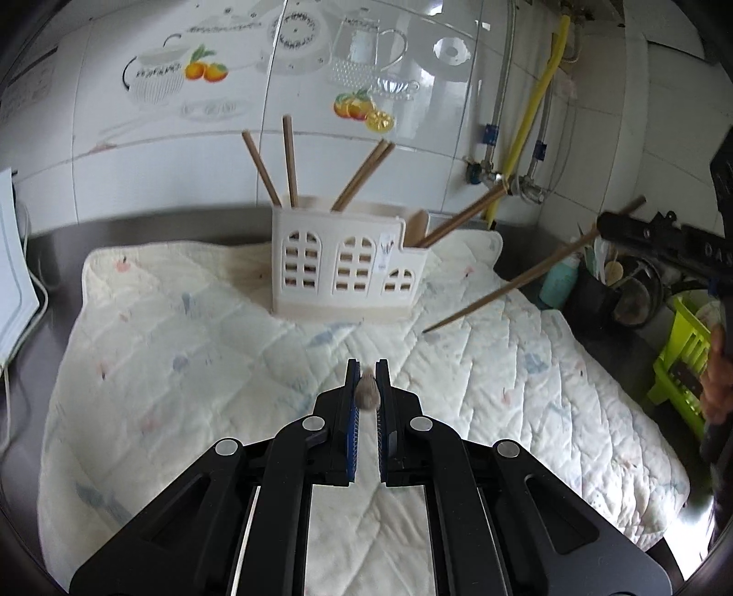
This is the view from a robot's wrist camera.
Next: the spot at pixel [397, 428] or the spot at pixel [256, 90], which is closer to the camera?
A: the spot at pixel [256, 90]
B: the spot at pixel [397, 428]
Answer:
B
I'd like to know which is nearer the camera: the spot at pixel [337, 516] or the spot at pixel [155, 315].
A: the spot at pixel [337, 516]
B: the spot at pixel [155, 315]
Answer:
A
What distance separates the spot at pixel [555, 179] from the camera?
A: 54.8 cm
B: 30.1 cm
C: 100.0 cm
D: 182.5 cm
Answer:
A
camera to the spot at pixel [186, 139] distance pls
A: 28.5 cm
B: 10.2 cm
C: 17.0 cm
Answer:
A
